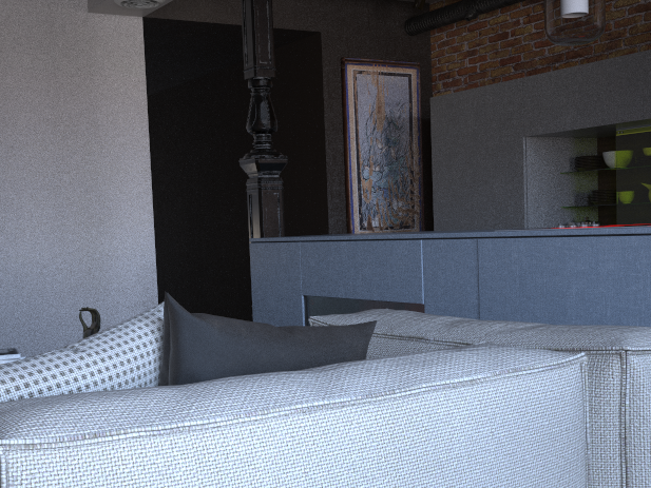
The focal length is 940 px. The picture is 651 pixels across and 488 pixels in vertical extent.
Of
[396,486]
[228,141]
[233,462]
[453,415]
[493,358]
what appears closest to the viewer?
[233,462]

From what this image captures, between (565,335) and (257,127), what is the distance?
11.1ft

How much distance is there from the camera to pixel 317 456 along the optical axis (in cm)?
129

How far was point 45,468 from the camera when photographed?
109cm

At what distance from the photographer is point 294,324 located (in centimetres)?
440

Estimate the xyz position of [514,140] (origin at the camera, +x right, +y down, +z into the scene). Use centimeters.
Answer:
(126, -69, 637)

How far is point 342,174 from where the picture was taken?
762cm

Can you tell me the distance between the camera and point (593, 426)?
1665 millimetres

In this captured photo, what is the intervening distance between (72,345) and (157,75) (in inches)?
313

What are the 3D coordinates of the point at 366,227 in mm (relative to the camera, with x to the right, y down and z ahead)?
(334, -134, 7687)

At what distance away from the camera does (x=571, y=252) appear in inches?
117

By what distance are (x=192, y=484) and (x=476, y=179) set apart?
5.69m

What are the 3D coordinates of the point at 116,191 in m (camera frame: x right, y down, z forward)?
(-1.47, -0.37, 6.57)

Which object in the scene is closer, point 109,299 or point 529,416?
point 529,416

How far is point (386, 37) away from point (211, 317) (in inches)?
260

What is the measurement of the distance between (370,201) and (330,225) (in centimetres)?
41

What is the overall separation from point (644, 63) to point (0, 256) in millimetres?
4158

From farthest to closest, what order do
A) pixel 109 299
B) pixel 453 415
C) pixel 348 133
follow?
pixel 348 133 > pixel 109 299 > pixel 453 415

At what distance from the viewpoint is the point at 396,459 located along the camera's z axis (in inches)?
53.4

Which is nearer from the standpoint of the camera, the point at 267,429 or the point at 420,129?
the point at 267,429

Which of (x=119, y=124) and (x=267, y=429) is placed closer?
(x=267, y=429)

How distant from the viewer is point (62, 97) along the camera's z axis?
637 centimetres

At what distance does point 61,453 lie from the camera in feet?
3.63
